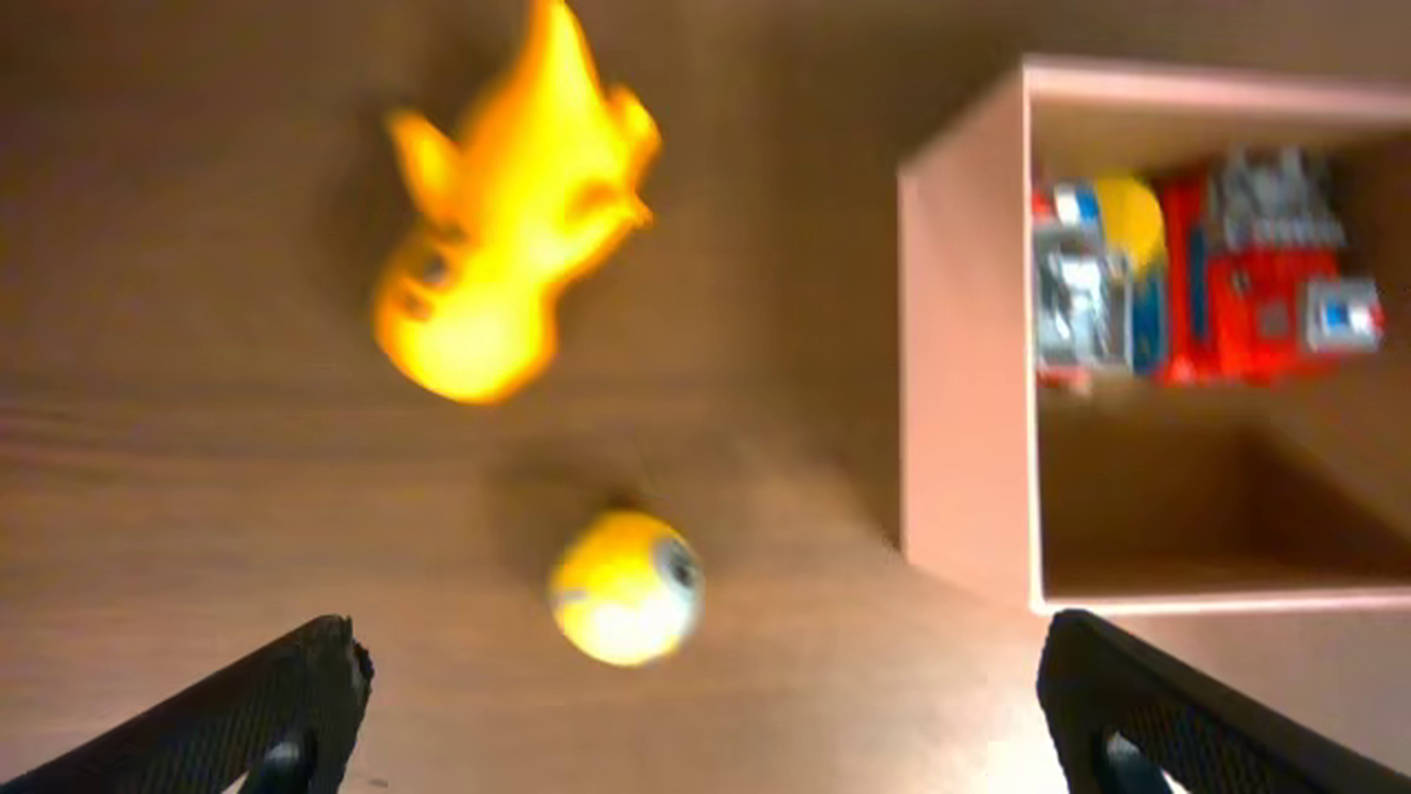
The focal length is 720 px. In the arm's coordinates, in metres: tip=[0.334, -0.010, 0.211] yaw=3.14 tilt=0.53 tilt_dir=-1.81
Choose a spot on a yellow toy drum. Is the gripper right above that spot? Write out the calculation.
Yellow toy drum: pixel (625, 583)
Spot straight below the gripper: (637, 512)
Gap right in the image ≈ -0.006 m
Gap up in the image ≈ -0.024 m
Image right, in the arm's axes = (cos(yaw), sin(yaw)) = (cos(3.14), sin(3.14)) = (-1.000, 0.002)
Image up, in the arm's axes = (-sin(yaw), cos(yaw)) = (-0.002, -1.000)
Move = gap right × image right + gap up × image up = -0.006 × (-1.000, 0.002) + (-0.024) × (-0.002, -1.000) = (0.006, 0.024) m
Goal = tip + move = (0.334, -0.010) + (0.006, 0.024) = (0.340, 0.014) m
Distance to move = √(0.006² + 0.024²) = 0.025 m
Lined up (within 0.02 m)? 0.025 ≥ 0.02, so no
